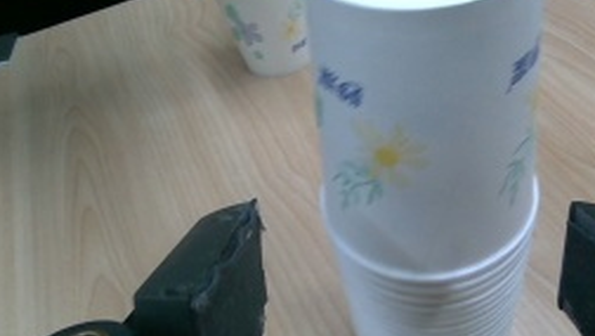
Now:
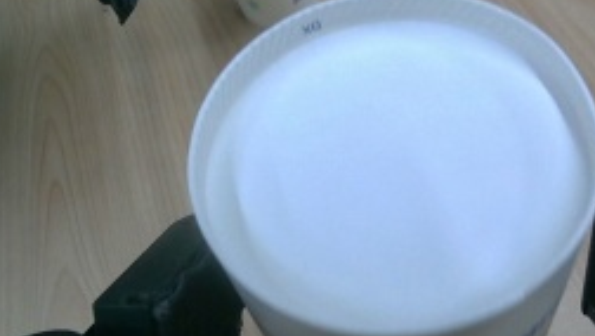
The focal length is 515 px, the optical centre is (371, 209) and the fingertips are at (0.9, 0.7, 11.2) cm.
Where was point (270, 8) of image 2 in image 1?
[273, 57]
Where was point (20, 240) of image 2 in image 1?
[56, 257]
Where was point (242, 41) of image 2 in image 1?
[248, 87]
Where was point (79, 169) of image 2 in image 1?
[109, 195]
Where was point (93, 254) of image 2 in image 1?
[126, 260]
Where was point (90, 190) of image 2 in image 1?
[121, 210]
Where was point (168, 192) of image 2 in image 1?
[193, 205]
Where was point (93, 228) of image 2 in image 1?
[125, 240]
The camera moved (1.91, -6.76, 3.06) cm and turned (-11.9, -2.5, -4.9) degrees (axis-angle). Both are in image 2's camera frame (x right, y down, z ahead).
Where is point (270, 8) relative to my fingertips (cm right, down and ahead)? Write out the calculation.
Match in image 1: (273, 57)
Lens distortion: small
With the camera's turn undone = (273, 57) rotated by (11.9, 2.5, 4.9) degrees = (308, -75)
Parallax in y = -75 - 8 = -83 px
Pixels from centre = -75 - 209 = -284 px
Depth = (focal length × move down - pixels from centre × move ahead) / parallax = (515 × (-6.76) - (-284) × 3.06) / (-83) = (-3481.4 - (-869.04)) / (-83) = -2612.36 / (-83) = 31.5 cm
Right of the camera = (x - centre x) × depth / focal length = (270 - 371) × 31.5 / 515 = -6.2 cm
Down from the camera = (y - centre y) × depth / focal length = (8 - 209) × 31.5 / 515 = -12.3 cm
From the fingertips = (right, down, depth) - fingertips = (-6.2, -12.3, 31.5) - (0.9, 0.7, 11.2) = (-7.1, -13.0, 20.3) cm
If I closed now, would that point be between the fingertips? no
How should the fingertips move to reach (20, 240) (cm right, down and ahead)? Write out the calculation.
Match in image 1: (56, 257)
Lens distortion: small
With the camera's turn undone = (56, 257) rotated by (11.9, 2.5, 4.9) degrees = (86, 124)
Parallax in y = 124 - 240 = -116 px
Pixels from centre = 124 - 209 = -85 px
Depth = (focal length × move down - pixels from centre × move ahead) / parallax = (515 × (-6.76) - (-85) × 3.06) / (-116) = (-3481.4 - (-260.1)) / (-116) = -3221.3 / (-116) = 27.8 cm
Right of the camera ≈ -19.2 cm
Down from the camera ≈ 1.6 cm
From the fingertips = (right, down, depth) - fingertips = (-19.2, 1.6, 27.8) - (0.9, 0.7, 11.2) = (-20.1, 0.9, 16.6) cm
If I closed now, would that point be between the fingertips? no
